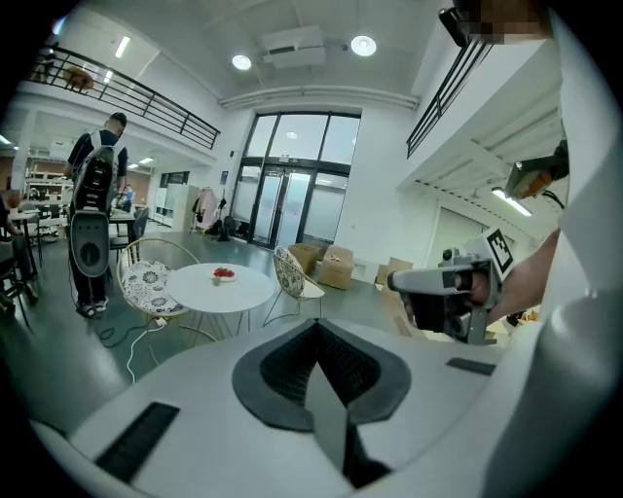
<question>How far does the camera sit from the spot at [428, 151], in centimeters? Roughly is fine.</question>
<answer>about 163 centimeters</answer>
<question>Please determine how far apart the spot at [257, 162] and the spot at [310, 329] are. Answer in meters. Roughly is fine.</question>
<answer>about 5.05 meters</answer>
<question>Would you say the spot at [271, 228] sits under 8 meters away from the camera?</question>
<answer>yep</answer>
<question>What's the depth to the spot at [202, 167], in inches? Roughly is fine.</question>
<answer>about 159 inches</answer>
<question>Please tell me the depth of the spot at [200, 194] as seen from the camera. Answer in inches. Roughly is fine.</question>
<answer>about 151 inches</answer>
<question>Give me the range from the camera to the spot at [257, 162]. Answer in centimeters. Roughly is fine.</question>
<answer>about 402 centimeters</answer>
